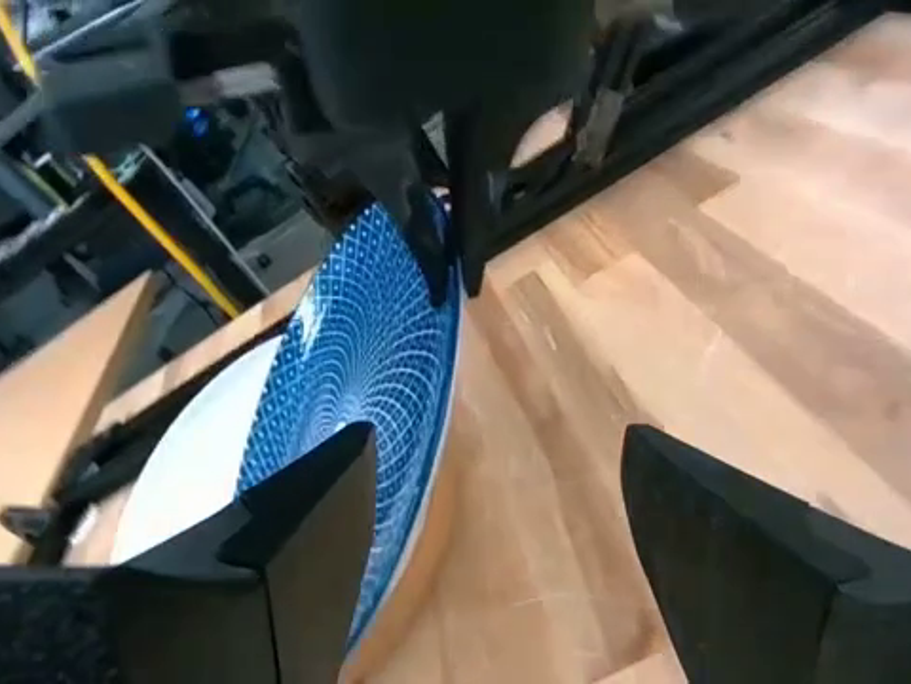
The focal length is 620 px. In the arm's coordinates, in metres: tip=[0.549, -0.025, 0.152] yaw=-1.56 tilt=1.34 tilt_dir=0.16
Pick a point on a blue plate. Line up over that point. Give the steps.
Blue plate: pixel (374, 361)
Where the gripper would land: below the image
Gap right in the image ≈ -0.071 m
Gap up in the image ≈ 0.133 m
Image right, in the arm's axes = (cos(yaw), sin(yaw)) = (cos(-1.56), sin(-1.56)) = (0.011, -1.000)
Image up, in the arm's axes = (-sin(yaw), cos(yaw)) = (1.000, 0.011)
Move = gap right × image right + gap up × image up = -0.071 × (0.011, -1.000) + 0.133 × (1.000, 0.011) = (0.132, 0.072) m
Target = tip + move = (0.549, -0.025) + (0.132, 0.072) = (0.681, 0.047) m
Length of the move = √(0.132² + 0.072²) = 0.150 m
Already lined up (within 0.02 m)? 0.150 ≥ 0.02, so no
